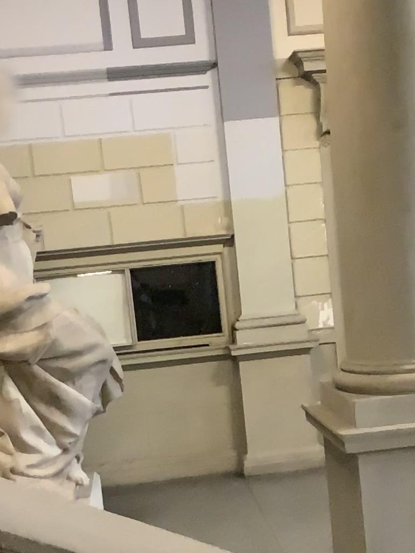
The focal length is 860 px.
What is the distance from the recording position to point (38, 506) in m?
1.50

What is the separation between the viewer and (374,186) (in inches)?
160

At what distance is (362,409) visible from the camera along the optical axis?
3.91 m

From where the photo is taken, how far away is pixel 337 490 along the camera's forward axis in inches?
154

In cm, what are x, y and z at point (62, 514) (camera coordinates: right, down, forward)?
(-26, 42, 149)

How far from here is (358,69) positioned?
13.2ft

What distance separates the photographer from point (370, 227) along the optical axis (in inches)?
160

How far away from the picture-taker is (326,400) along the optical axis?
4.01m

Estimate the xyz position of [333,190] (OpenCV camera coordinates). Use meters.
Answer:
(0.59, -0.40, 4.08)

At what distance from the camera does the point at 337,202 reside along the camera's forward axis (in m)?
4.08

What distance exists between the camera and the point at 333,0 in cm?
403
